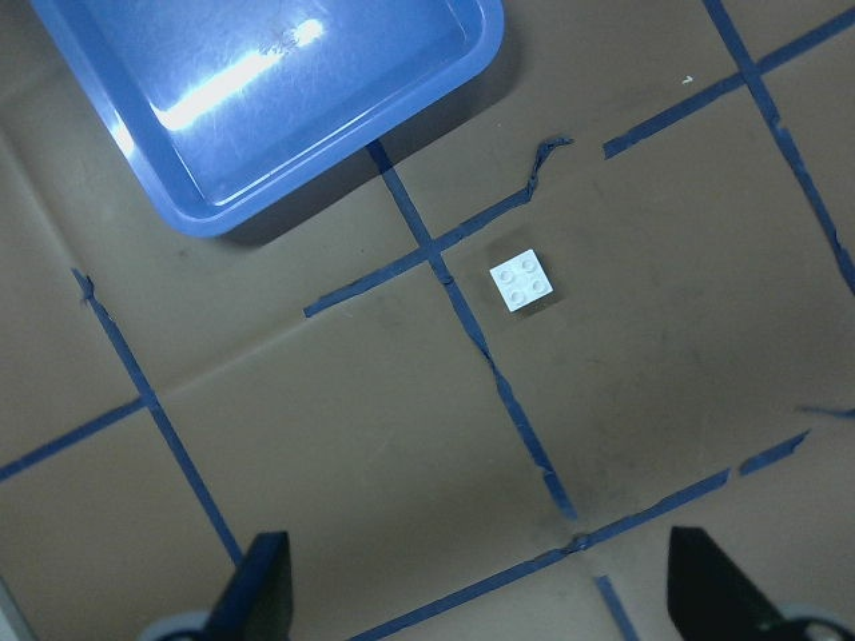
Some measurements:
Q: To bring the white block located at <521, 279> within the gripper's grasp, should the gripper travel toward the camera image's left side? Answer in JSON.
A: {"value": "no"}
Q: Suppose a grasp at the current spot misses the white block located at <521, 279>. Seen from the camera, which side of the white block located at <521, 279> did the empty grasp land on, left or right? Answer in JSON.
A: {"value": "left"}
